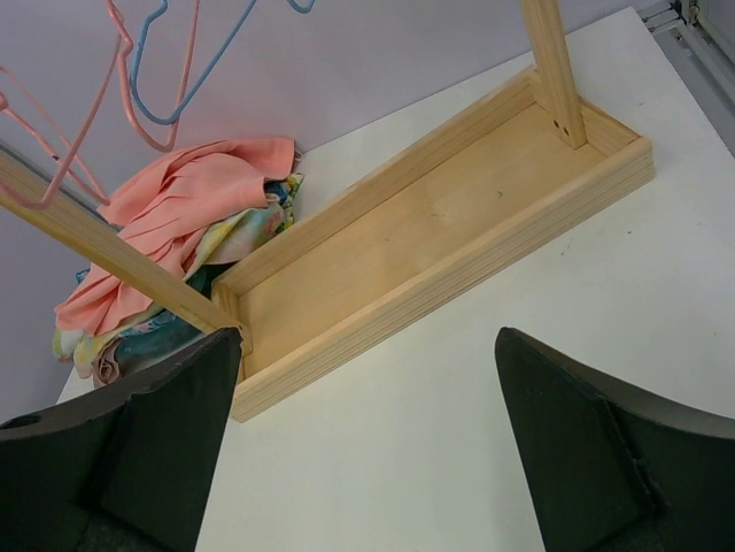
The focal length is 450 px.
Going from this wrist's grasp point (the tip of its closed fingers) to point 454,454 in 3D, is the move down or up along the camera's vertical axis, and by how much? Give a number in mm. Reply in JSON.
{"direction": "down", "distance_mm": 145}

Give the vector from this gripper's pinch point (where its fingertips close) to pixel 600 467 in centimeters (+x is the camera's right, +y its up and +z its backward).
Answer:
(4.5, -1.6, 6.6)

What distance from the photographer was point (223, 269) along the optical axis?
718mm

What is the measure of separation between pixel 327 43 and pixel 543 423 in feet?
2.442

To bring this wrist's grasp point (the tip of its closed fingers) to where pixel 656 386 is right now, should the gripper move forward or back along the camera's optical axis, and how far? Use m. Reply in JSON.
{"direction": "forward", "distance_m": 0.224}

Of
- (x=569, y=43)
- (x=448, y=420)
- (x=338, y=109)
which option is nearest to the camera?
(x=448, y=420)

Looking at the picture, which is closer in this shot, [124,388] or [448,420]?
[124,388]

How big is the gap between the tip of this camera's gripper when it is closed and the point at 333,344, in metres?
0.382

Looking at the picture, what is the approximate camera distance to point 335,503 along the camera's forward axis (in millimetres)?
456

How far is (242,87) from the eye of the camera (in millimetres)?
786

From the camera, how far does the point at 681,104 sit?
51.6 centimetres

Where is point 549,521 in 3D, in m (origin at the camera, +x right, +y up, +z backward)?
(0.043, -0.058, -0.108)

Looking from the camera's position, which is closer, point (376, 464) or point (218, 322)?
point (376, 464)

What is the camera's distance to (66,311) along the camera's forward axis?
2.231ft

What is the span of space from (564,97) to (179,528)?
542 mm

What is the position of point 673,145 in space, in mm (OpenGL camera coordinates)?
(333, 149, -490)

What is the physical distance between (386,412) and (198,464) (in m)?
0.388

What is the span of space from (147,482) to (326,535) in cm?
41.2

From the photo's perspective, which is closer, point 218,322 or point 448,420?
point 448,420

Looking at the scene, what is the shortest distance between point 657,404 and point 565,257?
0.428m

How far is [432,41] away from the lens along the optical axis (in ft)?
2.337

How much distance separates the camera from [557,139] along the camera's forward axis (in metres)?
0.572

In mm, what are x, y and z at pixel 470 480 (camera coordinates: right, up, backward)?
(89, -180, -406)

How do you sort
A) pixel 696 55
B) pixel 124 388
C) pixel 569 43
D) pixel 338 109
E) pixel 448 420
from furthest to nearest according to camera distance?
pixel 338 109
pixel 569 43
pixel 696 55
pixel 448 420
pixel 124 388

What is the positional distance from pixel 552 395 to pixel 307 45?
753mm

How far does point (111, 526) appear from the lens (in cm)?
7.7

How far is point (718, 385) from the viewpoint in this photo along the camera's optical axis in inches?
13.90
